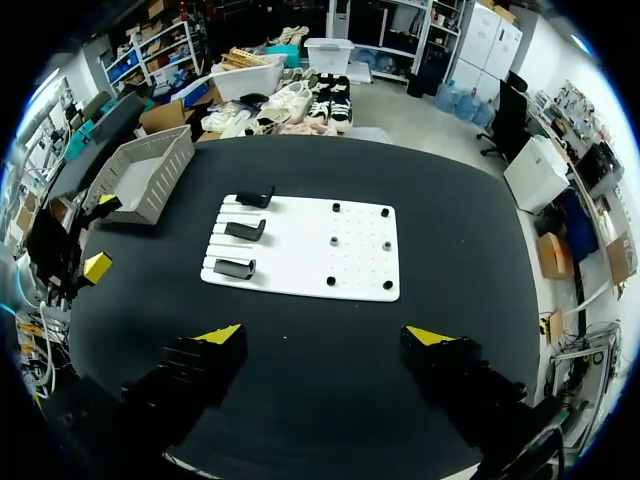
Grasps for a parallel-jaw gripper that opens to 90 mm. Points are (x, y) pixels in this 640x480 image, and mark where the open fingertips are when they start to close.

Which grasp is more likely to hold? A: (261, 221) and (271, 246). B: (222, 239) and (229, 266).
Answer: A

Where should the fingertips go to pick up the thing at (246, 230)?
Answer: [[245, 247], [251, 222]]

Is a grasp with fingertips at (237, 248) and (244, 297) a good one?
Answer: Yes

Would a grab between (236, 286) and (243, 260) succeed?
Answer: Yes

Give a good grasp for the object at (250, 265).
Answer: [[236, 287], [241, 258]]

